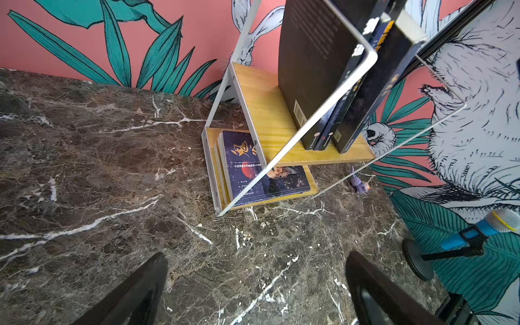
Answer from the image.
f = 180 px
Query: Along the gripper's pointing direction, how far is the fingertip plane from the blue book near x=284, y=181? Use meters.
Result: 0.293 meters
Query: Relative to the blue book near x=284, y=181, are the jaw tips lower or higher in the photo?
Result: lower
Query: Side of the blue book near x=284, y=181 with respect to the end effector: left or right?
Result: right
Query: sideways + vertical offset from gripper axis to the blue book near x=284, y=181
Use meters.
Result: right: 0.068 meters; down: 0.148 meters
